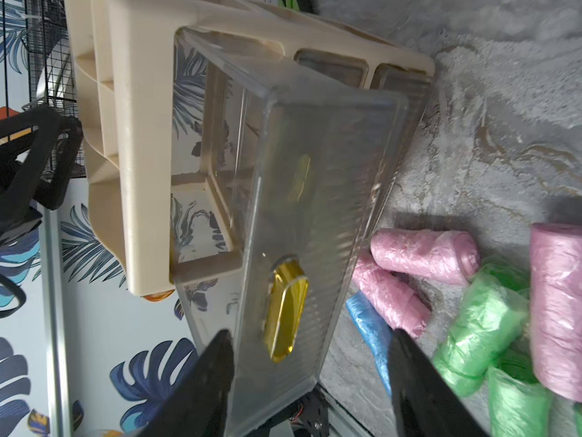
The Euclidean distance from the gripper fingertips to the green roll at (518, 397) is 8.1 in.
Straight-line range from the fingertips to the pink roll at (431, 255): 7.6 in.
